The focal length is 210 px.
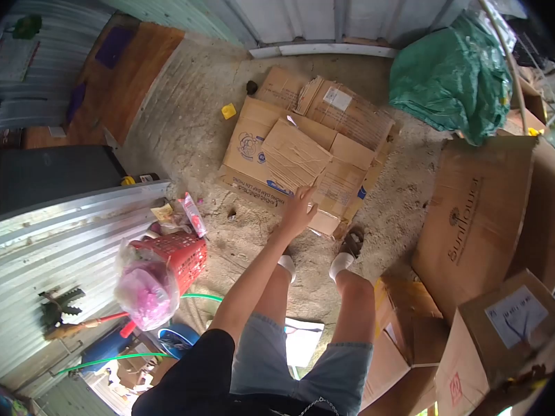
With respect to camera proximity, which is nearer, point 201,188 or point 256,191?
point 256,191

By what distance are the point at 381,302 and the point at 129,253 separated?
1141 mm

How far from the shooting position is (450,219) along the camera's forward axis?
59.1 centimetres

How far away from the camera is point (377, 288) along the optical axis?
2.999 feet

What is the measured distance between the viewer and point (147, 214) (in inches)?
40.69

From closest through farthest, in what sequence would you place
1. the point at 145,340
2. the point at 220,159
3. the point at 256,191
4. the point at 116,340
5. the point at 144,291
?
the point at 144,291 < the point at 256,191 < the point at 220,159 < the point at 116,340 < the point at 145,340

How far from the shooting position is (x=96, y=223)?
25.57 inches

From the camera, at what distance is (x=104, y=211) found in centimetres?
66.4

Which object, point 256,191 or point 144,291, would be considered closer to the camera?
point 144,291

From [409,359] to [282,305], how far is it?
448mm

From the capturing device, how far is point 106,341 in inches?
48.16

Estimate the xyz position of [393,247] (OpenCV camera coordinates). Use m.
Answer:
(0.569, 0.191, 0.920)

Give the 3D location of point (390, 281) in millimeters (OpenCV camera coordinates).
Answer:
(552, 353, 890)

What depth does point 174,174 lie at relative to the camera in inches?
41.29

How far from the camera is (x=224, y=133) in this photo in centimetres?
96.2

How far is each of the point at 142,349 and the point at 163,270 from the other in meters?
1.52

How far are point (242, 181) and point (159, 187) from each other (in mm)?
474

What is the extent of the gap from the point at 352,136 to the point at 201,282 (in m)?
1.14

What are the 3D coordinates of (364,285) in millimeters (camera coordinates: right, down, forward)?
(247, 218, 540)

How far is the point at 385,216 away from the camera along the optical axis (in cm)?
90.0

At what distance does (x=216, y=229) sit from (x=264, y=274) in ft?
2.37

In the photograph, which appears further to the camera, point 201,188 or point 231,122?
point 201,188

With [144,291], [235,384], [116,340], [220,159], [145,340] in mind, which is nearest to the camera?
[235,384]
